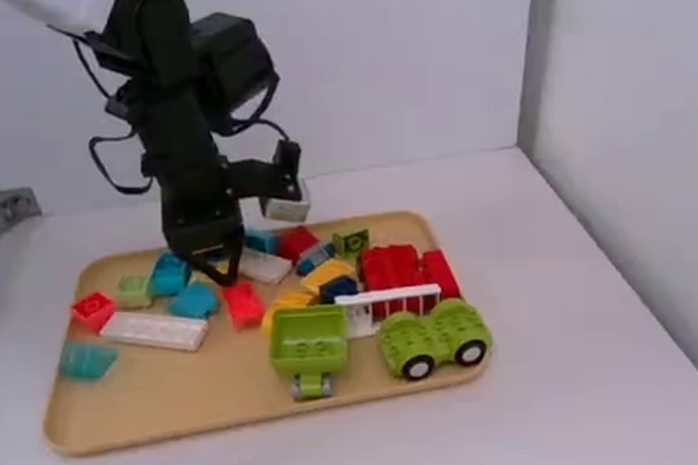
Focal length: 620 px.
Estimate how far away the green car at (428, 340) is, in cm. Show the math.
Physical size ≈ 9.1 cm
Edge pixels: (383, 352), (484, 326)
Apparent size = √((484 − 383)² + (352 − 326)²) = 104 px
Distance from the camera = focal length × physical size ÷ apparent size = 620 × 9.1 ÷ 104 = 54.2 cm
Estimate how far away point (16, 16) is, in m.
0.622
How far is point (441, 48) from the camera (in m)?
0.741
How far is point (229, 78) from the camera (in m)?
0.500
